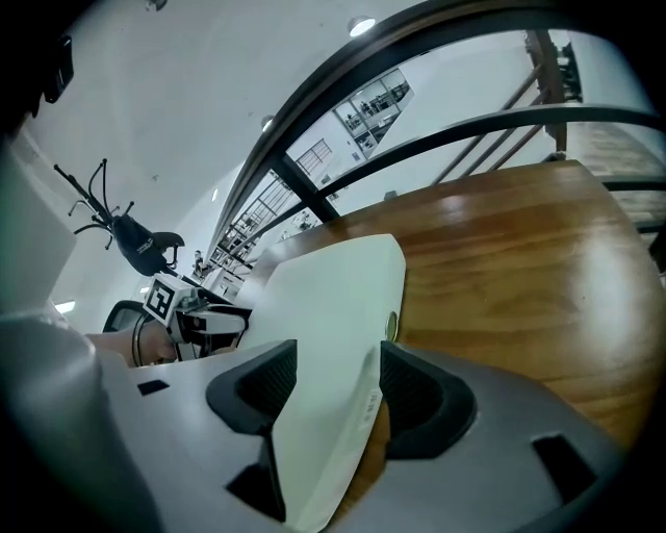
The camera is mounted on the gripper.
From where the camera stands, is point (446, 201) or point (283, 375) closer?
Point (283, 375).
Depth reading at point (224, 158)?
That's 125.9 inches.
At what distance from the camera does point (360, 124) appear?
It's 196.9 inches away.
